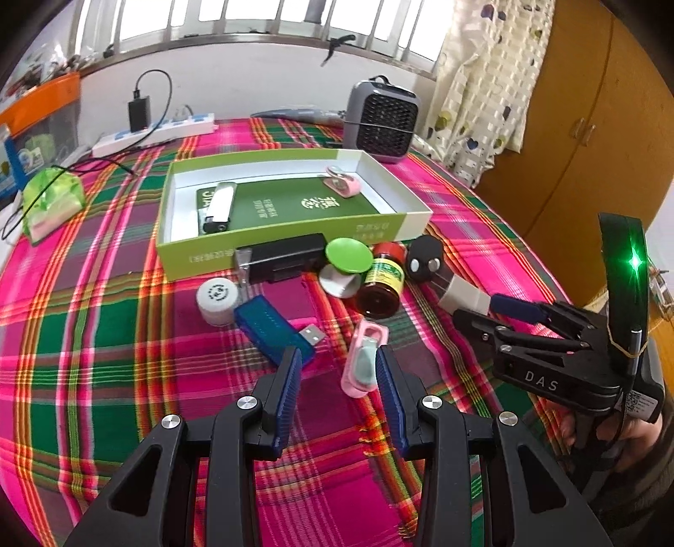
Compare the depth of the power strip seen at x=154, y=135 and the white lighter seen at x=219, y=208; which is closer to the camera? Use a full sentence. Of the power strip seen at x=154, y=135 and the white lighter seen at x=219, y=208, the lower depth value goes to the white lighter.
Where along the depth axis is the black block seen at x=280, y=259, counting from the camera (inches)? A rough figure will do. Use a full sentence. The black block seen at x=280, y=259 lies at roughly 7 in from the camera.
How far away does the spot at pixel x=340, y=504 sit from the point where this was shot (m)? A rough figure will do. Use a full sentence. The distance from the camera to the spot at pixel x=340, y=504 is 0.10 m.
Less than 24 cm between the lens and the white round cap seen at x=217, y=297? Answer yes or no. yes
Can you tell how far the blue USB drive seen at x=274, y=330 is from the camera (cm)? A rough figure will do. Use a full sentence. The z-distance from the camera to the blue USB drive seen at x=274, y=330 is 14 cm.
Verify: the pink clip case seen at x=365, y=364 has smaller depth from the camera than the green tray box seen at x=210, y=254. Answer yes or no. yes
